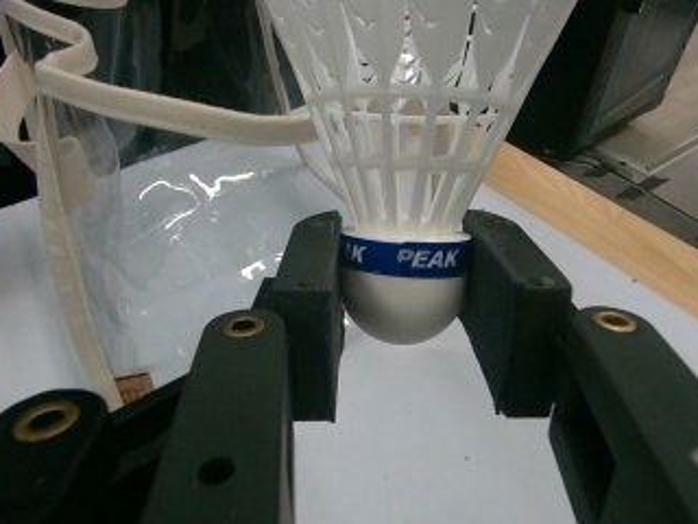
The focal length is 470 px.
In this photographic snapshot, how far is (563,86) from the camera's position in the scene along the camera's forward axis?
1.432 metres

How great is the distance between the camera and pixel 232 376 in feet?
0.206

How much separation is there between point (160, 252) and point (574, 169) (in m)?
1.618

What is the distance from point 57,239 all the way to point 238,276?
190 millimetres

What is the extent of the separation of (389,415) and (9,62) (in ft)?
0.997

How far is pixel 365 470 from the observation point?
27.3 cm

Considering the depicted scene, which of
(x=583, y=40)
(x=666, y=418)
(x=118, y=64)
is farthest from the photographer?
(x=583, y=40)

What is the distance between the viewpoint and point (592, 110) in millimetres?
1504

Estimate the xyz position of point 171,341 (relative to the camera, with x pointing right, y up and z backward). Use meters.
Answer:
(-0.128, -0.057, -0.346)

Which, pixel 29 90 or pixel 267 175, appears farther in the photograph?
pixel 267 175

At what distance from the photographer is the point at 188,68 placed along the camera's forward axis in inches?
15.52

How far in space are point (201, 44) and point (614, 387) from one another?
1.348 feet

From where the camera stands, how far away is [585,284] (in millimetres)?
361

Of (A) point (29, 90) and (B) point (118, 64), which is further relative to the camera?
(B) point (118, 64)

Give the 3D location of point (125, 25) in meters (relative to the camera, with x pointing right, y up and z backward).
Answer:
(-0.151, 0.160, -0.325)

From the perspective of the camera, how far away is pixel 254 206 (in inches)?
17.58

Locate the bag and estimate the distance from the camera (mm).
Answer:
[125,230], 422 mm

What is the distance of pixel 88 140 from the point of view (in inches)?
8.15
